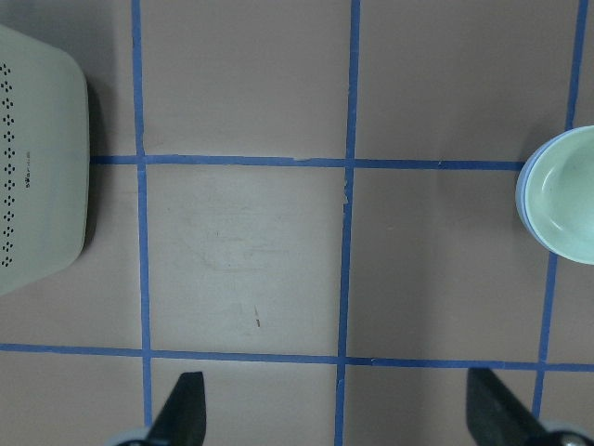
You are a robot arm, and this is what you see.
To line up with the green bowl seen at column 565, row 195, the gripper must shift right.
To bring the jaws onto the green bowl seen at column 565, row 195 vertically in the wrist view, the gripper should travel 2.2 inches up.
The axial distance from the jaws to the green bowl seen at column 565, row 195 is 12.9 inches.
